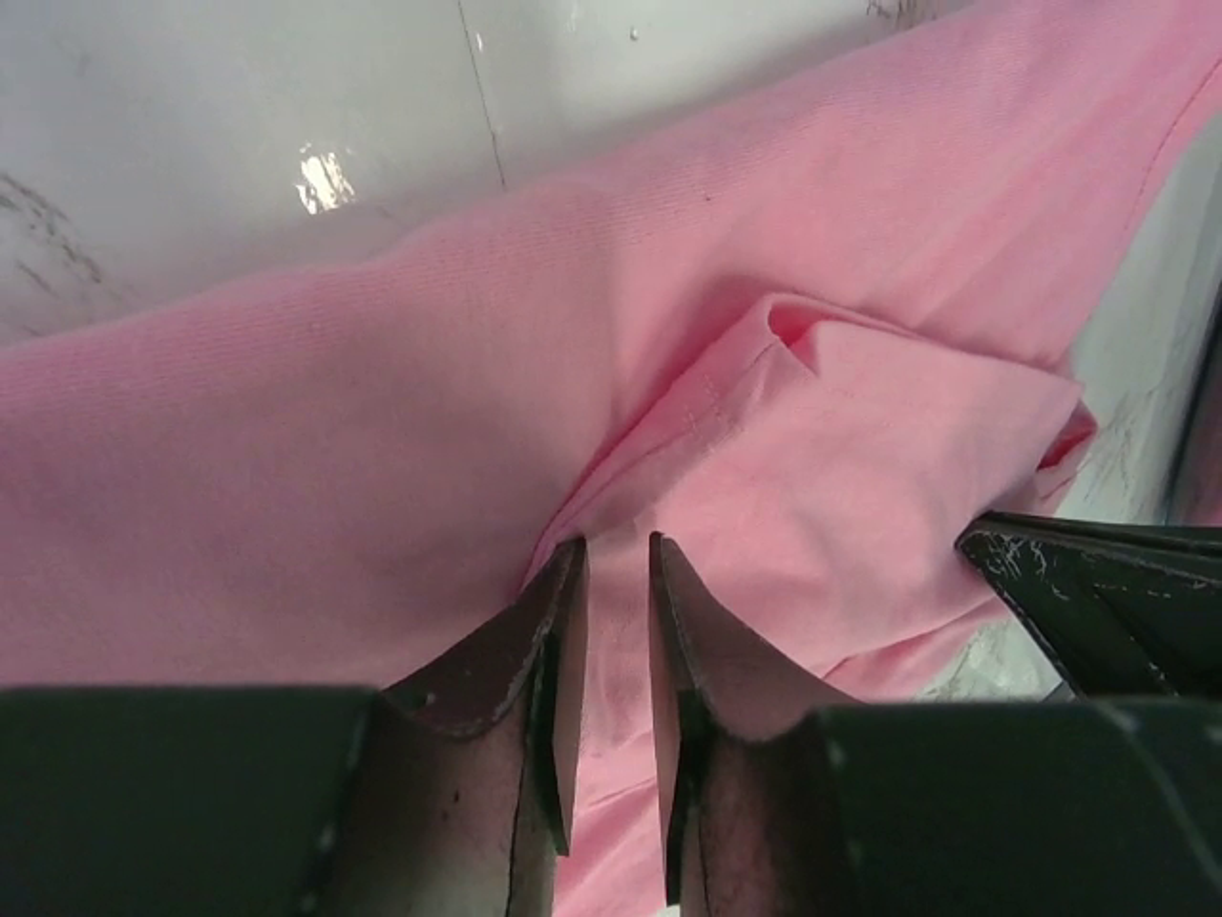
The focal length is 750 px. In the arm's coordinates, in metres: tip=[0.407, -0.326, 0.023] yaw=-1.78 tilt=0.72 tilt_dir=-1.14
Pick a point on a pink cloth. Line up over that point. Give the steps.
Pink cloth: at (770, 335)
Going straight down, the gripper lands at: (613, 555)
Error right in the image ≈ 0.030 m
Error up in the image ≈ 0.041 m
Image right, in the arm's axes = (cos(yaw), sin(yaw)) = (cos(-1.78), sin(-1.78)) = (-0.208, -0.978)
Image up, in the arm's axes = (-sin(yaw), cos(yaw)) = (0.978, -0.208)
Move = error right · image right + error up · image up = 0.030 · (-0.208, -0.978) + 0.041 · (0.978, -0.208) = (0.034, -0.038) m
New position = tip + move = (0.407, -0.326) + (0.034, -0.038) = (0.441, -0.364) m
Distance to move = √(0.034² + (-0.038)²) = 0.051 m
Lined up already (within 0.02 m)? 0.051 ≥ 0.02, so no
